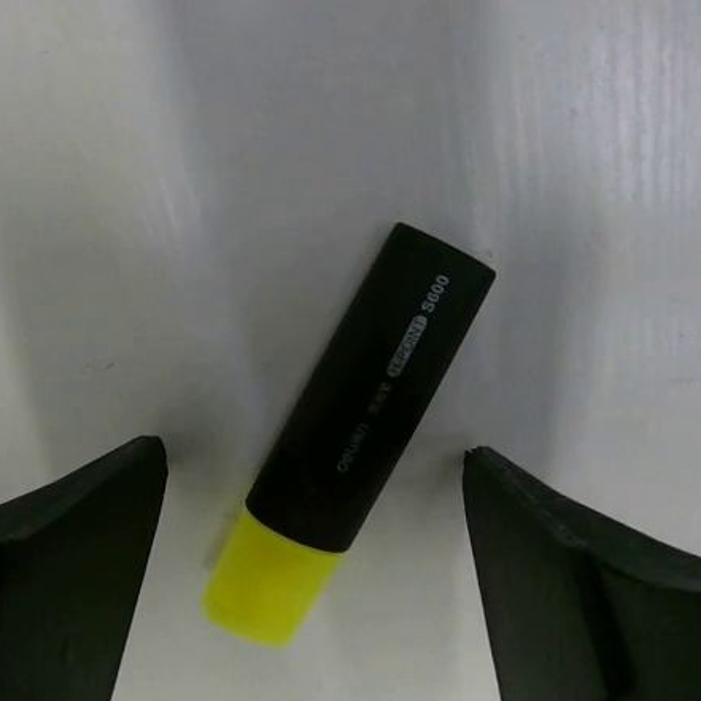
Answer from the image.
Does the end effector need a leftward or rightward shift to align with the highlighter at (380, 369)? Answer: Right
